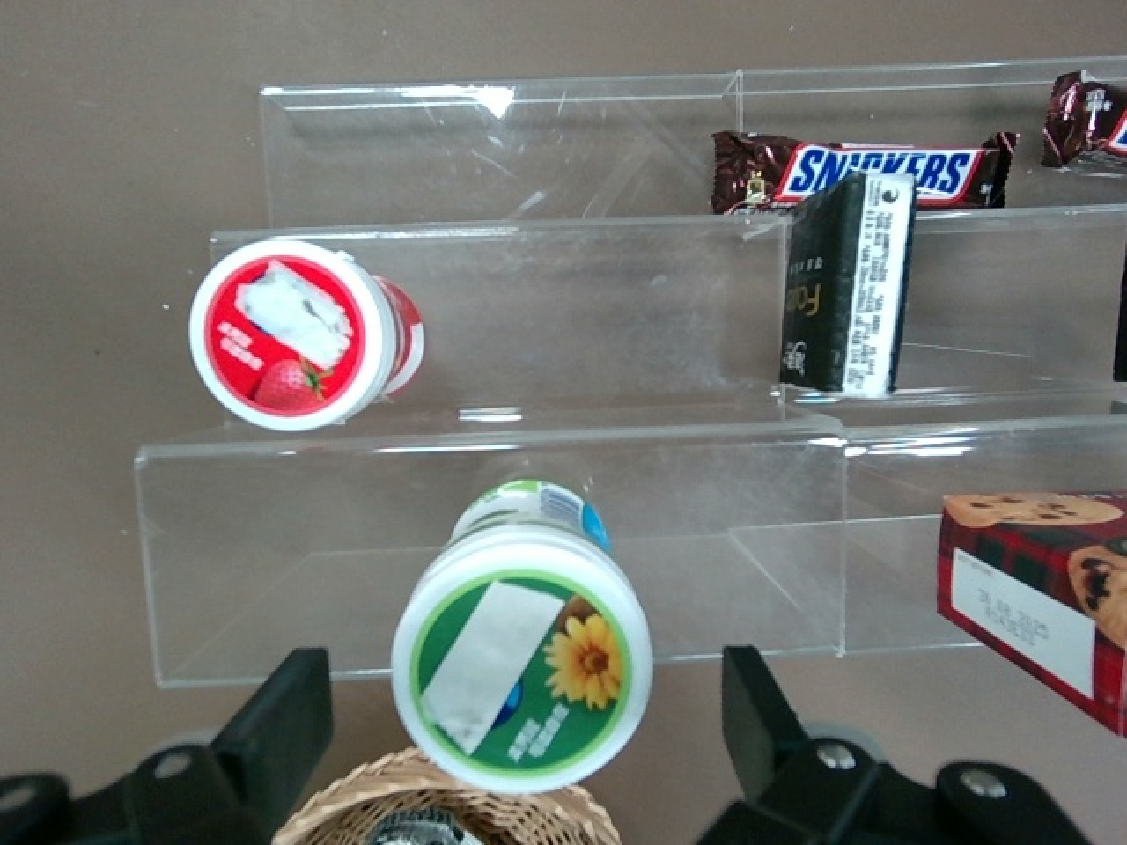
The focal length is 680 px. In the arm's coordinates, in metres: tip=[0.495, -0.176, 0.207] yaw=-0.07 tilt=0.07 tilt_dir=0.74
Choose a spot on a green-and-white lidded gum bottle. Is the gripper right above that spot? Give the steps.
Green-and-white lidded gum bottle: pixel (520, 659)
Spot straight below the gripper: (529, 656)
Gap right in the image ~ -0.001 m
Gap up in the image ~ 0.005 m
Image right, in the arm's axes = (cos(yaw), sin(yaw)) = (cos(-0.07), sin(-0.07)) = (0.998, -0.070)
Image up, in the arm's axes = (-sin(yaw), cos(yaw)) = (0.070, 0.998)
Move = gap right * image right + gap up * image up = -0.001 * (0.998, -0.070) + 0.005 * (0.070, 0.998) = (-0.001, 0.005) m
Goal = tip + move = (0.495, -0.176) + (-0.001, 0.005) = (0.494, -0.171) m
Length of the move = sqrt((-0.001)**2 + 0.005**2) = 0.005 m
Lined up (within 0.02 m)? 0.005 < 0.02, so yes
